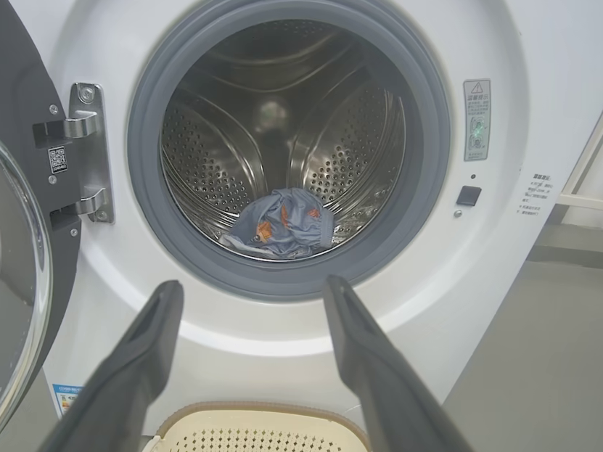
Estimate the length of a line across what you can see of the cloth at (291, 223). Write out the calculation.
Physical size ≈ 13.5 cm
Edge pixels: (235, 223), (334, 223)
Size in the image = 334 - 235 = 99 px
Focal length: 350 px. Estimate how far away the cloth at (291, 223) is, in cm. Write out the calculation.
Depth = focal length · physical size / size in the image = 350 · 13.5 / 99 = 47.7 cm
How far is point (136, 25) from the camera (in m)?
0.27
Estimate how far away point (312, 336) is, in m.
0.44
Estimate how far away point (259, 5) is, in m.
0.27
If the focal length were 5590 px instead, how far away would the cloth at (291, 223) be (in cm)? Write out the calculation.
Depth = focal length · physical size / size in the image = 5590 · 13.5 / 99 = 762.3 cm
